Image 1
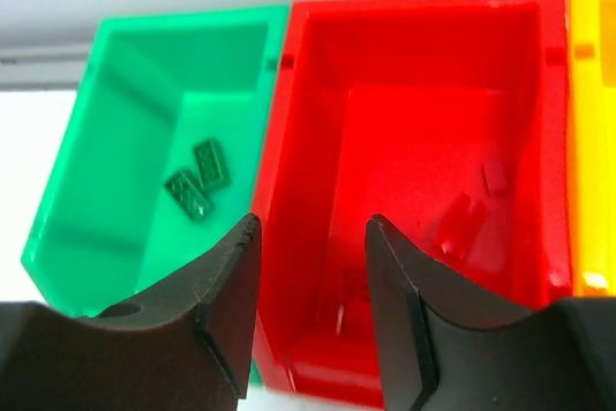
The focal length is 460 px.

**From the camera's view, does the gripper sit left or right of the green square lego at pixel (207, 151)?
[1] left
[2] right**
[2]

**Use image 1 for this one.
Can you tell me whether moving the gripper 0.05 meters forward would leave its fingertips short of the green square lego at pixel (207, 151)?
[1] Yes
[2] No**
[1]

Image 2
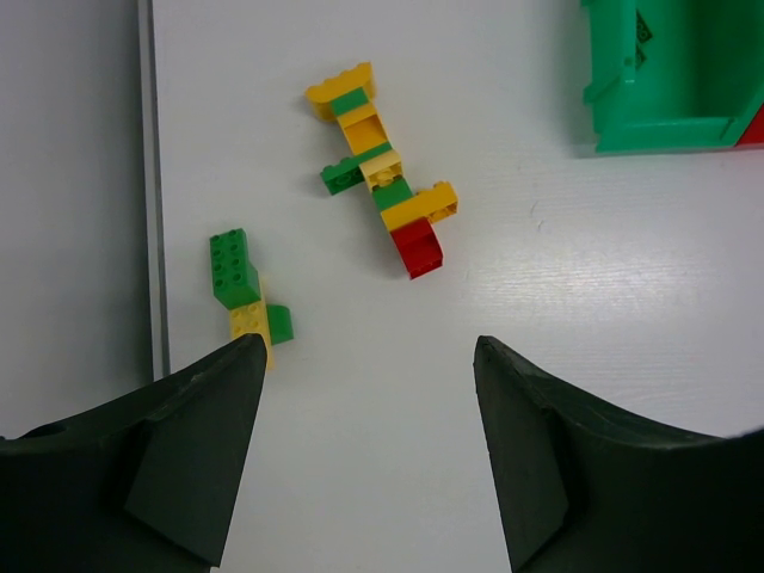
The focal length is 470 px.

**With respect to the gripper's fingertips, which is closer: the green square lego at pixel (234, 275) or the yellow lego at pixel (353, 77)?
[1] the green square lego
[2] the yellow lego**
[1]

